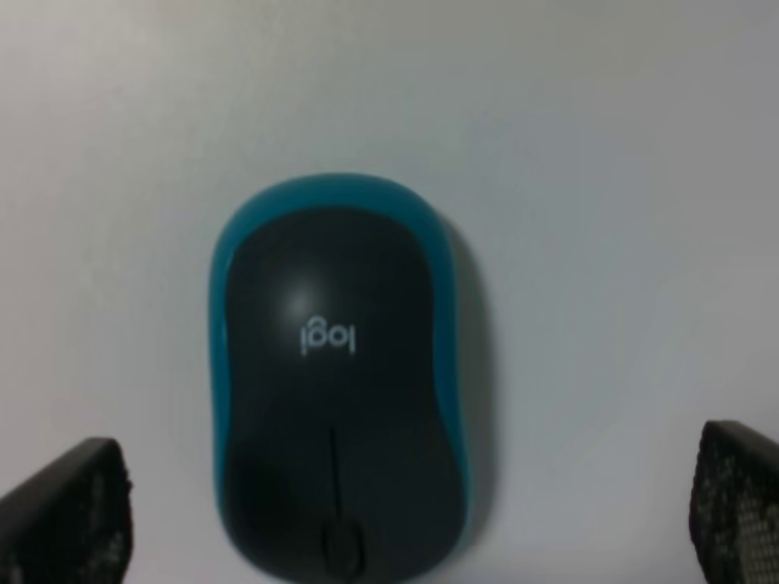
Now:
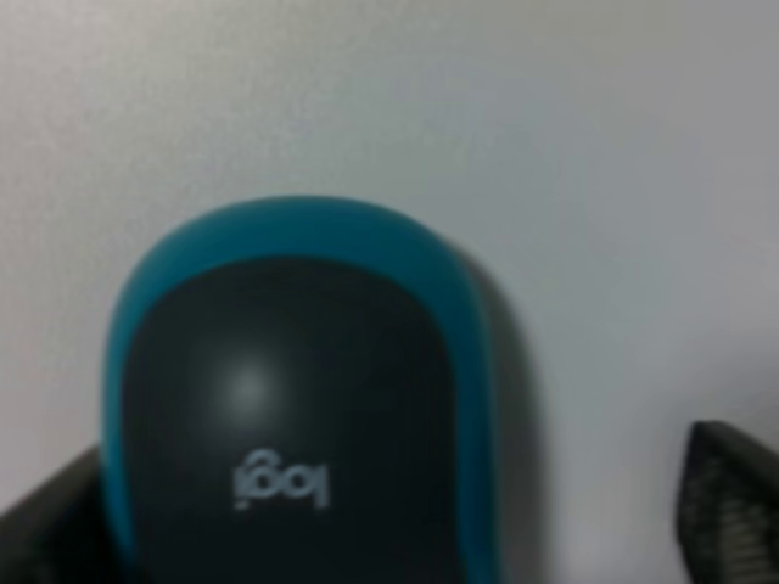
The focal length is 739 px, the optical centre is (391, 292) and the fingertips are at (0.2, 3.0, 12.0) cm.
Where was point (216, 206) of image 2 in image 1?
[276, 182]
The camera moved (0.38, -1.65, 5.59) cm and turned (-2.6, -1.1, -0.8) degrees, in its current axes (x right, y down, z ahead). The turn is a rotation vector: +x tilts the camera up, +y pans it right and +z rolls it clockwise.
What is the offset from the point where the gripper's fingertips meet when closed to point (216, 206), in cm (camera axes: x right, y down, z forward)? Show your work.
Same point in image 1: (276, 182)
Lens distortion: small
Corrected for the turn = (276, 182) rotated by (2.6, 1.1, 0.8) degrees = (291, 146)
Disparity in x = 291 - 216 = 75 px
Pixels from centre = 291 - 391 = -100 px
Depth = (focal length * move right - pixels from centre * move ahead) / disparity = (739 * 0.38 - (-100) * 5.59) / 75 = (280.82 - (-559)) / 75 = 839.82 / 75 = 11.2 cm
Right of the camera = (x - centre x) * depth / focal length = (216 - 391) * 11.2 / 739 = -2.7 cm
Down from the camera = (y - centre y) * depth / focal length = (206 - 292) * 11.2 / 739 = -1.3 cm
Offset = (right, down, depth) - fingertips = (-2.7, -1.3, 11.2) - (0.2, 3.0, 12.0) = (-2.9, -4.3, -0.8) cm
Would closing now pinch that exact spot? no
